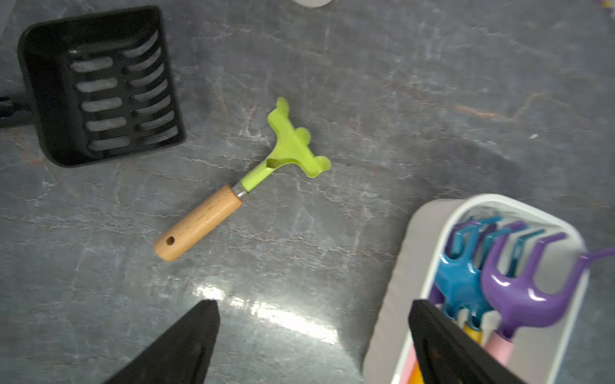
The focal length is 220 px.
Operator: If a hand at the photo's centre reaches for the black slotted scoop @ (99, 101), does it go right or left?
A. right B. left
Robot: B
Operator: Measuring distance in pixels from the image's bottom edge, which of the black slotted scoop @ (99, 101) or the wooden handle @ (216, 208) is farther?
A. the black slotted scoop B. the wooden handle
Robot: A
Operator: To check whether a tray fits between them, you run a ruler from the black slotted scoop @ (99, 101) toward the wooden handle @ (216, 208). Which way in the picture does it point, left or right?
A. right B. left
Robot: A
